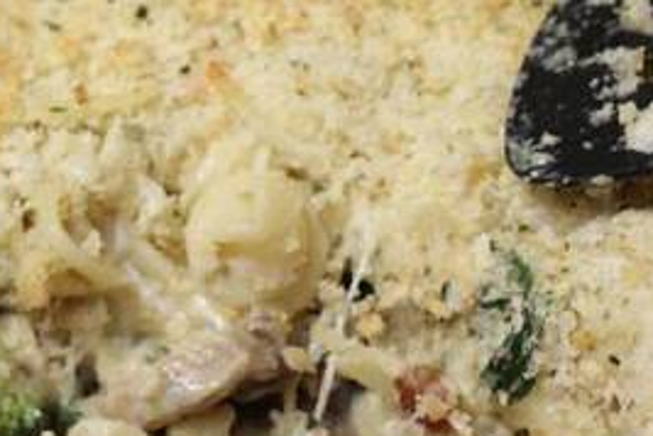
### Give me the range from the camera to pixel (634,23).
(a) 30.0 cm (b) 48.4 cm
b

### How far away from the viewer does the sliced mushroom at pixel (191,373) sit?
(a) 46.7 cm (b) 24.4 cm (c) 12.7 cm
a

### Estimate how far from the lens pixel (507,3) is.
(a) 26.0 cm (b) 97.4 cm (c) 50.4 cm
c

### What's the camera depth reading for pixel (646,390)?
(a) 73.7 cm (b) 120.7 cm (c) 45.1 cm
c

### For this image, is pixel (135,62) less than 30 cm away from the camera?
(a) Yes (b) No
b

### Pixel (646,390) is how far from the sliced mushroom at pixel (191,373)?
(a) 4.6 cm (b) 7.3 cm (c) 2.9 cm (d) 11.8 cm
b

